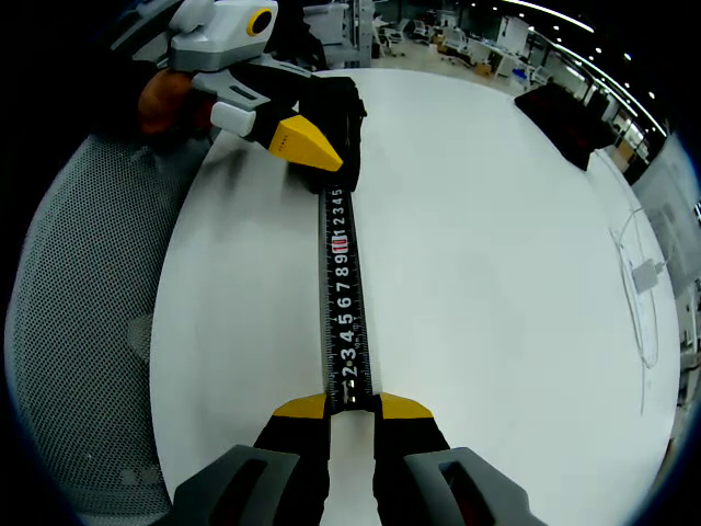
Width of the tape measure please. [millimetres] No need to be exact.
22 millimetres
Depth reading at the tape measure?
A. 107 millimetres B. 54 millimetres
A
